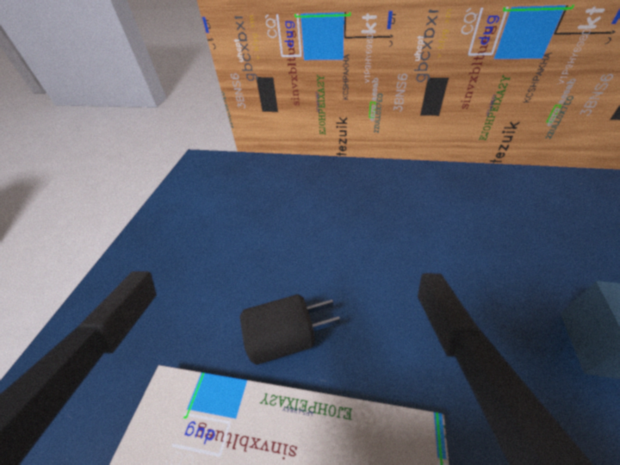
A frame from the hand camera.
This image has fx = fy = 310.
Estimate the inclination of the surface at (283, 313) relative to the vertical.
Approximately 90°.
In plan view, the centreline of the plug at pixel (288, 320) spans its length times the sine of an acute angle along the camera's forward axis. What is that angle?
Approximately 16°.
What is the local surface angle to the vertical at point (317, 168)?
Approximately 90°.
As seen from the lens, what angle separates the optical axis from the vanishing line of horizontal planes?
Approximately 47°.
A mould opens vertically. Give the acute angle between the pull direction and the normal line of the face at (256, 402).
Approximately 0°.
